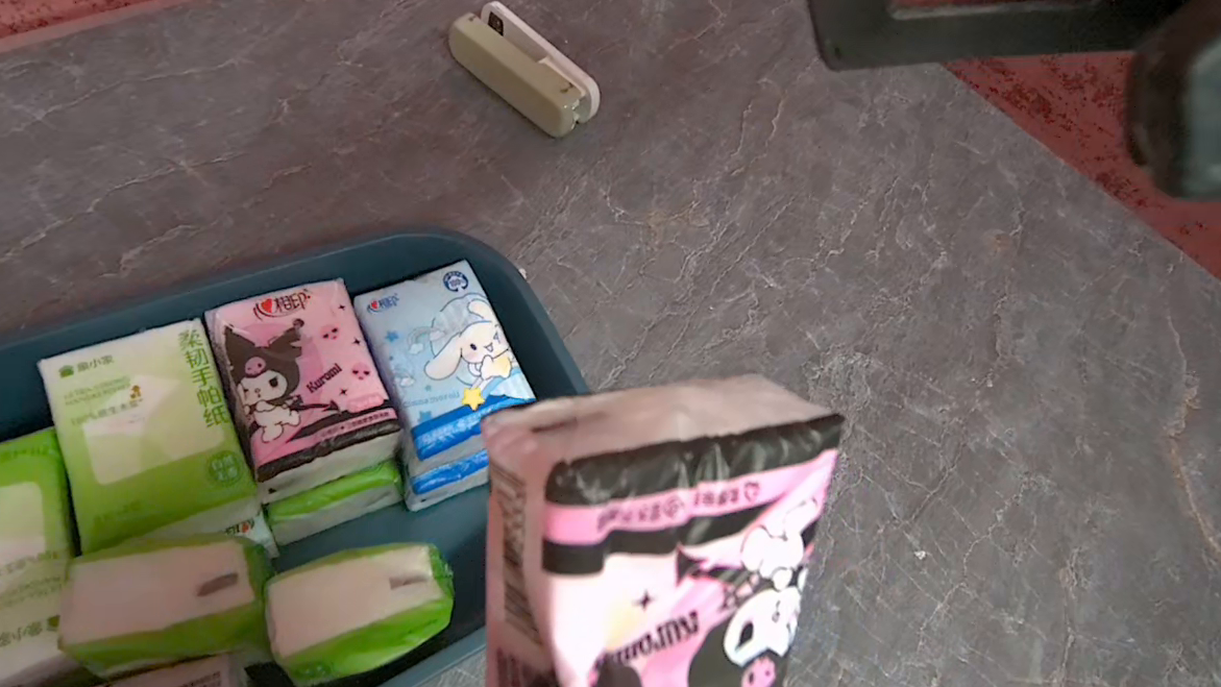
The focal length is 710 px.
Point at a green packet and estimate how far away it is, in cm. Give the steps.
Position in the image: (356, 606)
Edges: (345, 551), (375, 668)
Span in pixels = sqrt((375 - 345)^2 + (668 - 551)^2) = 121 px
True span: about 3.6 cm
Distance = focal length * true span / span in pixels = 710 * 3.6 / 121 = 21.1 cm
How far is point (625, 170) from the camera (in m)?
0.46
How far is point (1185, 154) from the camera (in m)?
0.07
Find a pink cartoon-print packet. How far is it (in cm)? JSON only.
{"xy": [662, 488], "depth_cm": 8.7}
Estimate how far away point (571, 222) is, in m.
0.42
